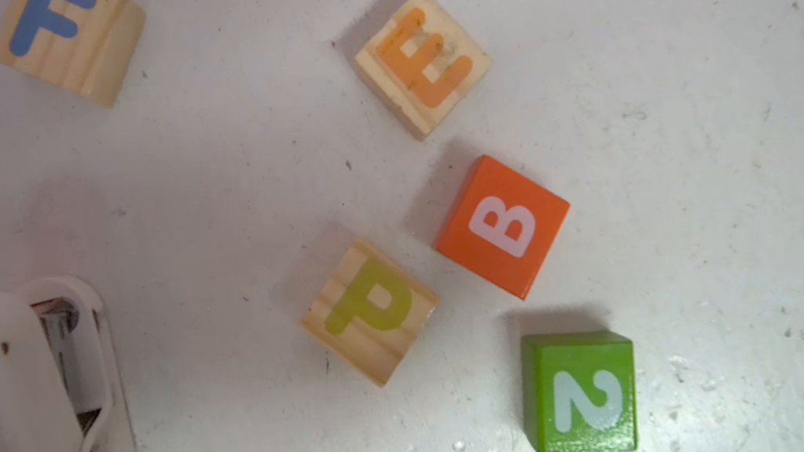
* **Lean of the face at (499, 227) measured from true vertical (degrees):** 88
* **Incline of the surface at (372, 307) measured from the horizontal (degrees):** 1
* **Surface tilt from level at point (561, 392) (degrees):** 2
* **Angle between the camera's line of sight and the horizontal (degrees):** 87
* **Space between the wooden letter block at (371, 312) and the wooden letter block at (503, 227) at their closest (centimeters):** 1.0
